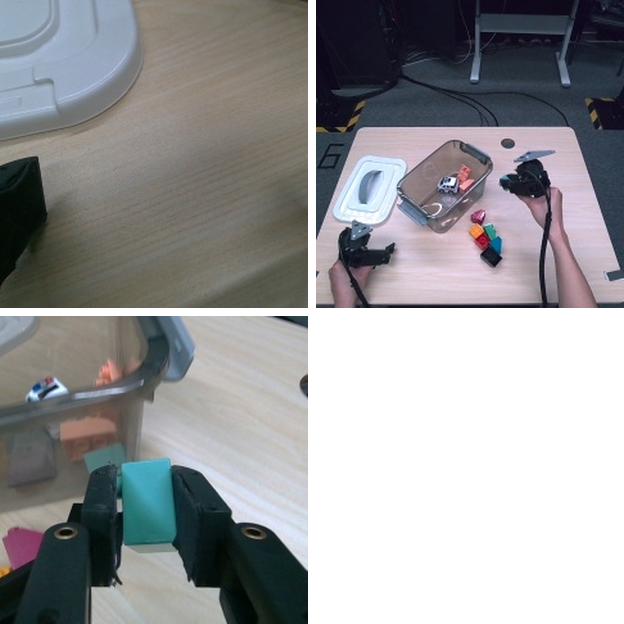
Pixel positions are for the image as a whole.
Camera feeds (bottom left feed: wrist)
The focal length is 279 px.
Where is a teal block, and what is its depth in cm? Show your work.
Location: (148, 502)
Edge pixels: (121, 503), (173, 500)
Apparent size = sqrt((173 - 121)^2 + (503 - 500)^2) = 52 px
Actual size ≈ 1.8 cm
Distance = focal length * actual size / apparent size = 279 * 1.8 / 52 = 9.7 cm
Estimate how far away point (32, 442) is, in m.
0.16
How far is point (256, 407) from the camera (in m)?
0.28
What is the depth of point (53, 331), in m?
0.37
